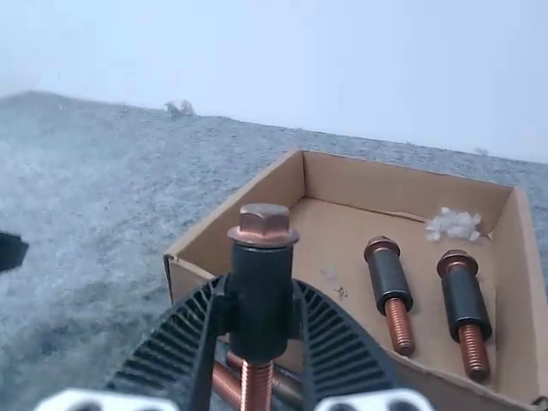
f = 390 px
> If I'm looking through this camera, how far away is pixel x=38, y=384?
About 16.8 centimeters from the camera.
> Please give distance of pixel x=205, y=202 from pixel x=367, y=265.
14.1 centimeters
> Depth estimate for pixel x=176, y=190, please.
Estimated at 32.9 centimeters.
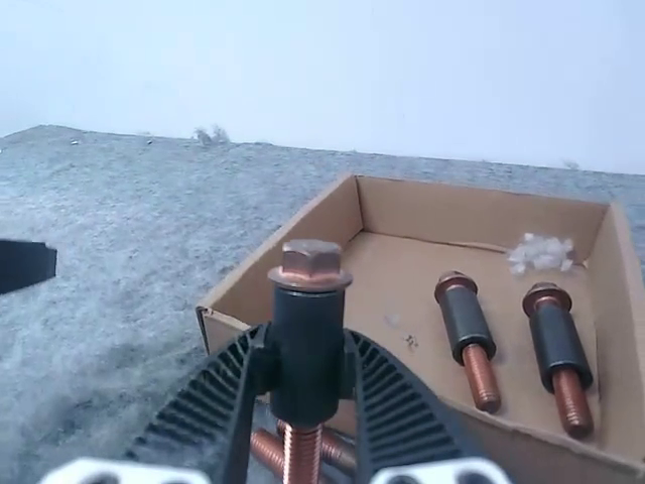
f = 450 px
> If I'm looking through this camera, how far away is pixel x=7, y=145?
About 59.3 centimeters from the camera.
> Please give distance of pixel x=212, y=42 from pixel x=310, y=80.
11.8 centimeters
> Depth estimate for pixel x=332, y=362, please.
Estimated at 11.2 centimeters.
